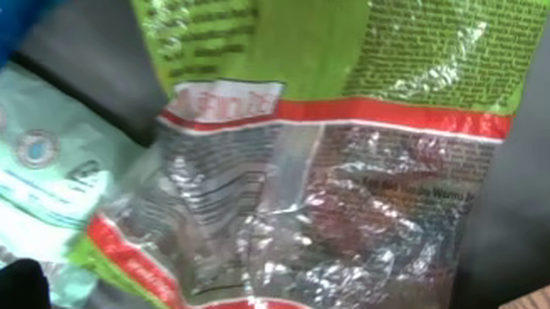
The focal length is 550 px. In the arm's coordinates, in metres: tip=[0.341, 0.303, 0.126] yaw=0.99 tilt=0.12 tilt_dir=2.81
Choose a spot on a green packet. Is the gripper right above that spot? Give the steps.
Green packet: at (336, 98)
Spot straight below the gripper: (308, 135)
Offset right in the image ≈ 0.008 m
Offset up in the image ≈ 0.011 m
Image right, in the arm's axes = (cos(yaw), sin(yaw)) = (cos(0.99), sin(0.99)) = (0.549, 0.836)
Image up, in the arm's axes = (-sin(yaw), cos(yaw)) = (-0.836, 0.549)
Move = offset right * image right + offset up * image up = 0.008 * (0.549, 0.836) + 0.011 * (-0.836, 0.549) = (-0.005, 0.013) m
Goal = tip + move = (0.341, 0.303) + (-0.005, 0.013) = (0.336, 0.316) m
Distance to move = sqrt((-0.005)^2 + 0.013^2) = 0.014 m
Lined up (within 0.02 m)? 0.014 < 0.02, so yes
